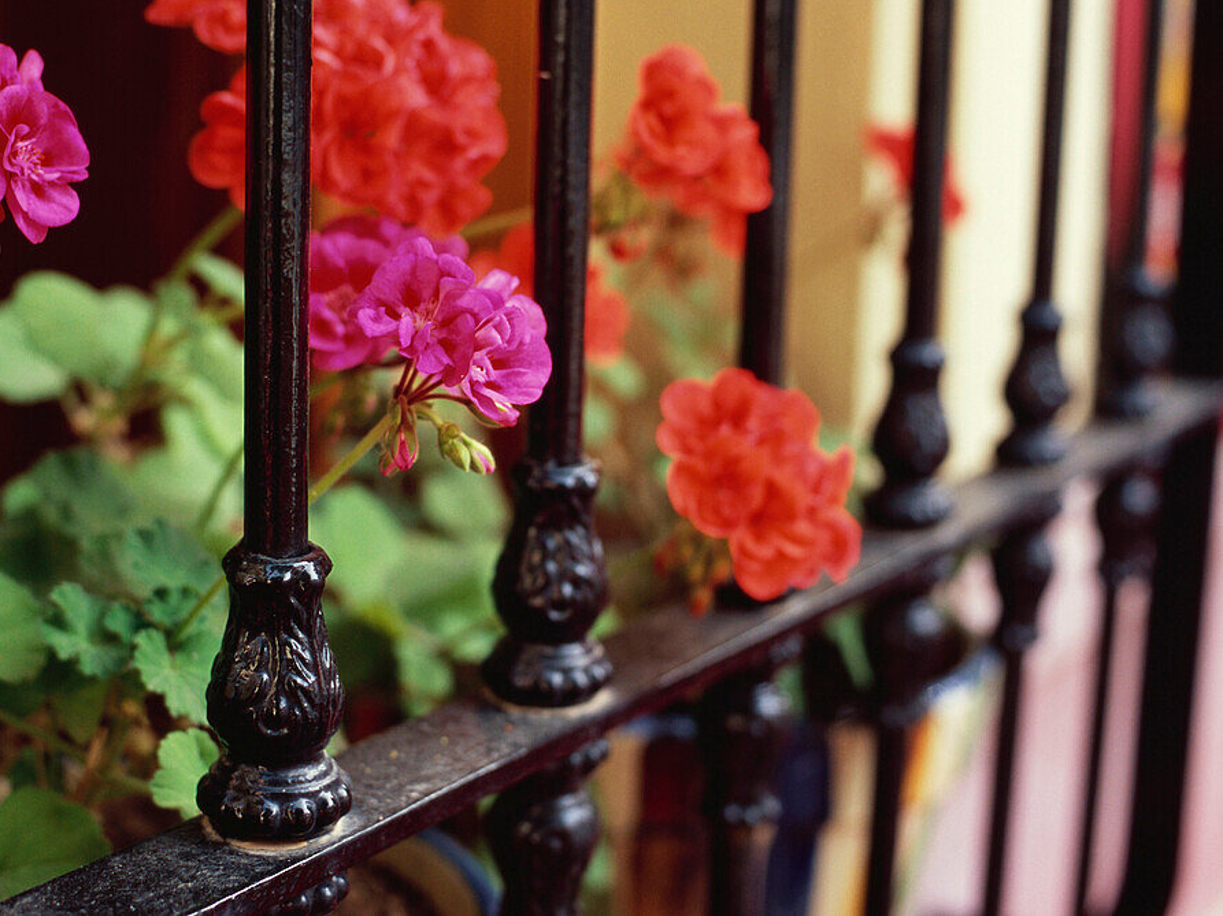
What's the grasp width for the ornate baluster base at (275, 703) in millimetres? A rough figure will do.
about 36 millimetres
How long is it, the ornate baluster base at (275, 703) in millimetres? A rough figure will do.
about 96 millimetres
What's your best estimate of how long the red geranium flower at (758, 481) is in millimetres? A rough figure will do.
about 81 millimetres
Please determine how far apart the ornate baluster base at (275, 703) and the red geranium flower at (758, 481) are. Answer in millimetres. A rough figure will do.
about 197 millimetres
